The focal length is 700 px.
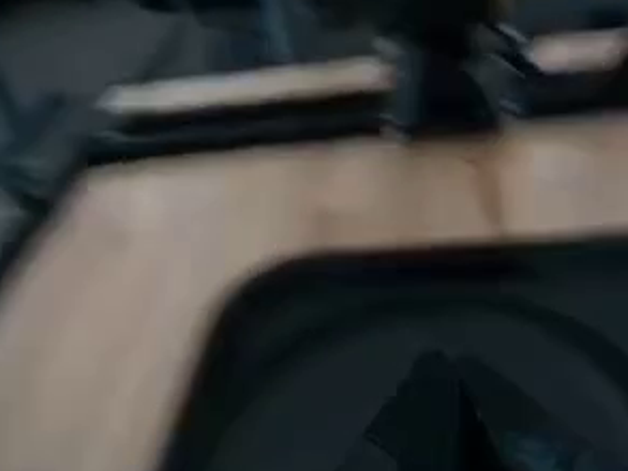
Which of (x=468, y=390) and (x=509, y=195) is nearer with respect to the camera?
(x=468, y=390)

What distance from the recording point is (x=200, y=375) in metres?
0.42

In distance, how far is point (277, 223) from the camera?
1.920 ft

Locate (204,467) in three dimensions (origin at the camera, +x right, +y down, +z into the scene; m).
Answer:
(-0.058, 0.127, 0.381)

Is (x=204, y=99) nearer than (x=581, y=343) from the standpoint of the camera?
No

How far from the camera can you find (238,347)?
0.46m

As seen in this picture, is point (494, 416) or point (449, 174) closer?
point (494, 416)

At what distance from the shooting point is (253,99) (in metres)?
0.77

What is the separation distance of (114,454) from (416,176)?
0.33 meters

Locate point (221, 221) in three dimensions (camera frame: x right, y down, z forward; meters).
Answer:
(-0.076, -0.011, 0.606)

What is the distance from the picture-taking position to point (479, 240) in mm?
481

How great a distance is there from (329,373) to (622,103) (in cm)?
39.6

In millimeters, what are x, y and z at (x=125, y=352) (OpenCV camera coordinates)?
(-127, 81, 491)

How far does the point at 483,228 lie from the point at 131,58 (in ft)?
10.44

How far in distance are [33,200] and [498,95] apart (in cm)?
43.8

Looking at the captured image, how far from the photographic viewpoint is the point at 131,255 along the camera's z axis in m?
0.59

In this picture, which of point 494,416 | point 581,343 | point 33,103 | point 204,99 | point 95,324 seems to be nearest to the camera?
point 494,416

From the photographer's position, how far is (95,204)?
673 millimetres

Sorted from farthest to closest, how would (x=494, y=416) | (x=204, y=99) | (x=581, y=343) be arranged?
(x=204, y=99) → (x=581, y=343) → (x=494, y=416)

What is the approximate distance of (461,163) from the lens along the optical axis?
0.60 meters

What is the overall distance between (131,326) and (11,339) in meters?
0.09

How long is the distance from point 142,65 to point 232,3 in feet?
2.44

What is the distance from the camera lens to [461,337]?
0.43 metres
